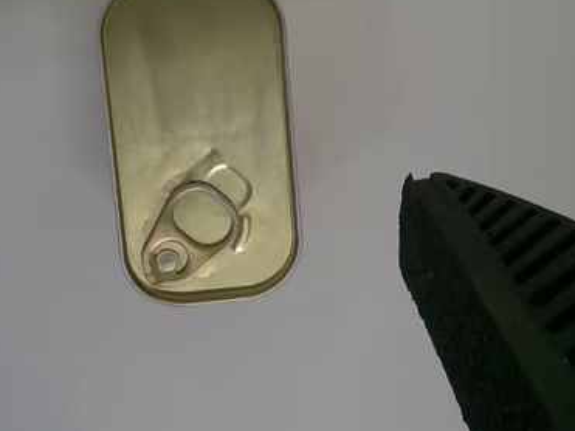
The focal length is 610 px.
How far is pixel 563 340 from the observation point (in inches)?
2.98

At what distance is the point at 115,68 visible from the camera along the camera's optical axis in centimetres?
17.3

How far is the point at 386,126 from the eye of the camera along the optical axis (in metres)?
0.242

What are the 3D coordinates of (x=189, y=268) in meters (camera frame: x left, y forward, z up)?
(0.031, 0.190, -0.016)

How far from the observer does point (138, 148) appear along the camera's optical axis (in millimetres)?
180

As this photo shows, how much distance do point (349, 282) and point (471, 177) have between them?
6.5 centimetres

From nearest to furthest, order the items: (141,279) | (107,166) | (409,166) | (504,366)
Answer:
(504,366)
(141,279)
(107,166)
(409,166)

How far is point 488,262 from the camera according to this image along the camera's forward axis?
0.090m

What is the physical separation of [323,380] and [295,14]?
0.146 meters

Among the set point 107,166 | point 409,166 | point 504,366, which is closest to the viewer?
point 504,366

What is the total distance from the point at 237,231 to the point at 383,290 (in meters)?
0.086

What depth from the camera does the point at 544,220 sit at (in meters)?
0.096

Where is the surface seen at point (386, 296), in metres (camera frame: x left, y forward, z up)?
(-0.039, 0.254, -0.032)

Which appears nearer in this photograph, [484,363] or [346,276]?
[484,363]

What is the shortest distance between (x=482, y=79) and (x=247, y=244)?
123 millimetres

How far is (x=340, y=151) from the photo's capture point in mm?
240

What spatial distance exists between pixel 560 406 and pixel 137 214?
14.0 centimetres

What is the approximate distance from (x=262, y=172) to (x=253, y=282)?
0.035 metres

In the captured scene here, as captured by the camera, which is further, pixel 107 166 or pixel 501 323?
pixel 107 166

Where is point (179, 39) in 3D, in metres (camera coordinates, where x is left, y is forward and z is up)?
(0.032, 0.175, 0.052)

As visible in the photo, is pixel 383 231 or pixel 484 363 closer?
pixel 484 363

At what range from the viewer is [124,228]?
18.5 cm

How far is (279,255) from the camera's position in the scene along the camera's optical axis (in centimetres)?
19.4
